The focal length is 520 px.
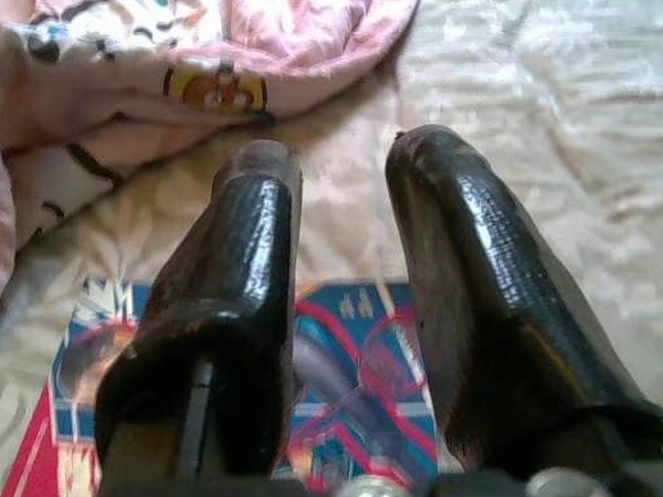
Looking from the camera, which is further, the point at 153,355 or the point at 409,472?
the point at 409,472

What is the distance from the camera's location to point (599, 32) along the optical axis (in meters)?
0.508

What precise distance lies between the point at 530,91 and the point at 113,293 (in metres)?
0.375

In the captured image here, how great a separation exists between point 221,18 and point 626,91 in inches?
15.06

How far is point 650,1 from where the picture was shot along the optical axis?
0.542m

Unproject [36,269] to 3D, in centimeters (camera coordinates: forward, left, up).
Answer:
(33.8, 19.0, -1.3)

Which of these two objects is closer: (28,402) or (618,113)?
(28,402)

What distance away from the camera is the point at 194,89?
365 mm

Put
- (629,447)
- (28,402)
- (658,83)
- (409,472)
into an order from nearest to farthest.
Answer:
(629,447) → (409,472) → (28,402) → (658,83)

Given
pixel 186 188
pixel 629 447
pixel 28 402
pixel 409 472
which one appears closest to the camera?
pixel 629 447

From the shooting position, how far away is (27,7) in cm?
53.9

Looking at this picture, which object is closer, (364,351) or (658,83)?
(364,351)

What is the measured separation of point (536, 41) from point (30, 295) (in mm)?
489

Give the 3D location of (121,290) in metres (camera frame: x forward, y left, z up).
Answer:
(0.317, 0.127, -0.025)

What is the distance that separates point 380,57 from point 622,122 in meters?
0.214

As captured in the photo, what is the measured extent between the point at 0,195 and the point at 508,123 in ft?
1.212

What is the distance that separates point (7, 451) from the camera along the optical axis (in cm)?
26.7

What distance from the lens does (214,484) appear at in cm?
5.6

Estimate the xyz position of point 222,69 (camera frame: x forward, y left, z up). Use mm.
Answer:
(361, 77, 127)

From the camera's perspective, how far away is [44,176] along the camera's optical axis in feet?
1.143

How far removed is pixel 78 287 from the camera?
0.329m

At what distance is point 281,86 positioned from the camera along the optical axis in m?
0.391

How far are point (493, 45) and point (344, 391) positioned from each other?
1.274ft
